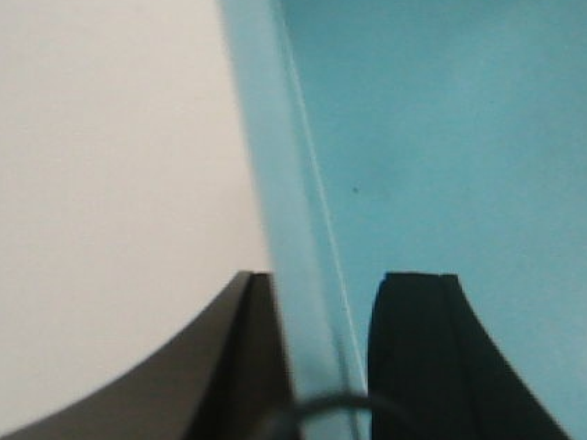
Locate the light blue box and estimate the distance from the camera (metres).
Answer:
(532,146), 0.189 metres

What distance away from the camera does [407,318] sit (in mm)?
97

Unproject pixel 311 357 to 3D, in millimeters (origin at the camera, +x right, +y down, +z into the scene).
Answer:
(2, 17, 89)

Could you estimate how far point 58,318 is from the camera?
0.25 m

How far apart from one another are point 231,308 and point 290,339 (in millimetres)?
11

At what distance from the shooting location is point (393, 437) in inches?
2.97

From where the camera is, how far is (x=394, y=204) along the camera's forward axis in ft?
0.64

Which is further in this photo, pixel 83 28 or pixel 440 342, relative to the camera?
pixel 83 28

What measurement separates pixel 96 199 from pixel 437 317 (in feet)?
0.58

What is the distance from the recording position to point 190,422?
2.77 inches

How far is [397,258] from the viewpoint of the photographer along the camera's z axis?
19.5 centimetres

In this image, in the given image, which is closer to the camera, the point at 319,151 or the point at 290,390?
the point at 290,390

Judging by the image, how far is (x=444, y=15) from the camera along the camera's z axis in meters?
0.18

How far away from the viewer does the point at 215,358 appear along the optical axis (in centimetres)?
8.6

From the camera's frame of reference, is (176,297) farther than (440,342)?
Yes

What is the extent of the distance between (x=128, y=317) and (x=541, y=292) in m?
0.14

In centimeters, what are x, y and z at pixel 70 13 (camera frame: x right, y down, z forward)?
(-7.9, -7.4, 24.5)
